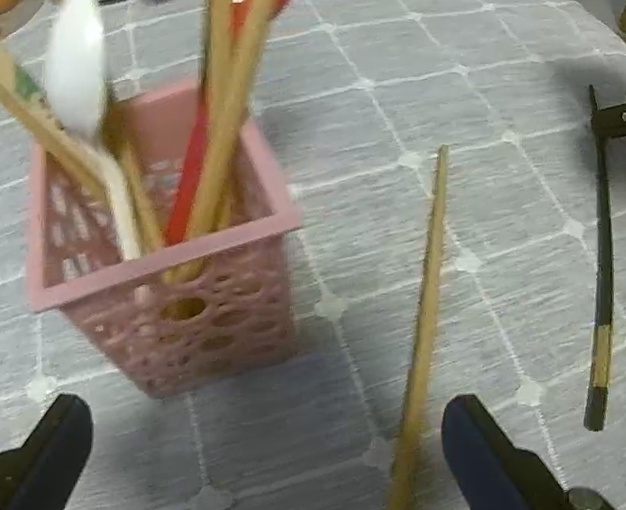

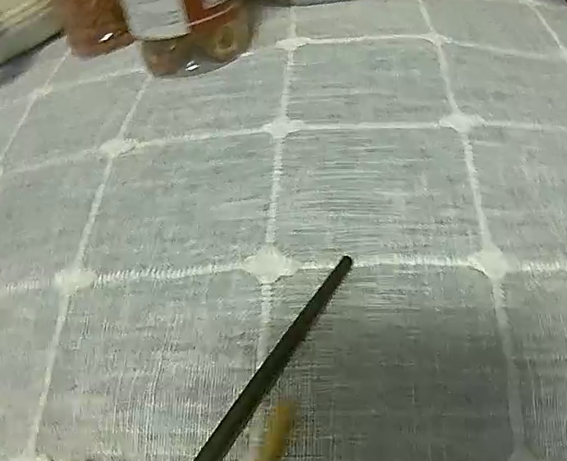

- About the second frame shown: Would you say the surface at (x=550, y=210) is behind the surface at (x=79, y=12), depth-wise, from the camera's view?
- no
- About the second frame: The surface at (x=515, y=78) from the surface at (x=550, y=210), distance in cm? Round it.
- 9 centimeters
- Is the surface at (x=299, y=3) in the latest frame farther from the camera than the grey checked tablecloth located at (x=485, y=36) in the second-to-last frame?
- no
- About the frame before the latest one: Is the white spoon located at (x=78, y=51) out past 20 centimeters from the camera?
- no
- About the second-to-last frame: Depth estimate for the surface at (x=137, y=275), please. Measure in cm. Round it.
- 12 centimeters
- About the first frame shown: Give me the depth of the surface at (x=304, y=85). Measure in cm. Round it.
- 30 centimeters
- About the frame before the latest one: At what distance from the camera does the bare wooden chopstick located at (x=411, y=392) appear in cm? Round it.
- 20 centimeters
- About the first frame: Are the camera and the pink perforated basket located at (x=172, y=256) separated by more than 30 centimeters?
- no
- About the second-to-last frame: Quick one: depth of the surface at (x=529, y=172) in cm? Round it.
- 26 centimeters
